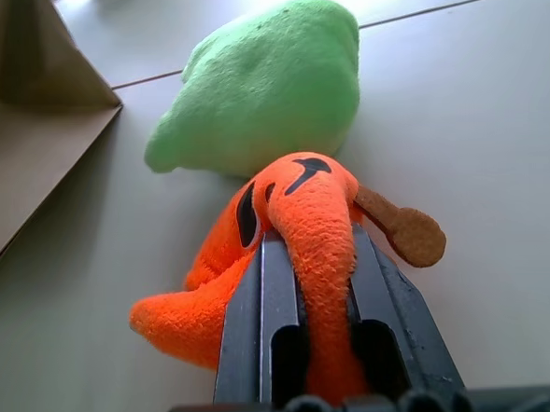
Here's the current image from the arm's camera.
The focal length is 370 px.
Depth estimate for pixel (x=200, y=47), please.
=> 17.8 centimetres.
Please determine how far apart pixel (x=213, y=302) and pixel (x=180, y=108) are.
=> 9.4 centimetres.
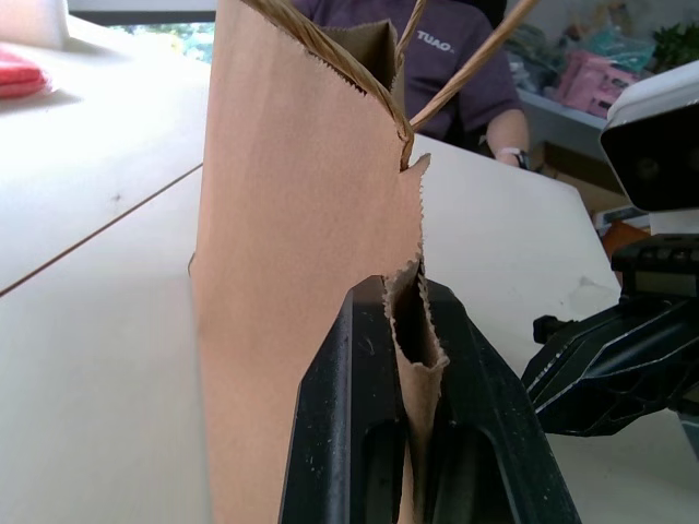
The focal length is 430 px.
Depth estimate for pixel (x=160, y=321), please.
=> 22.6 centimetres.
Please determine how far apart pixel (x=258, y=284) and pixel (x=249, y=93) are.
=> 6.5 centimetres.
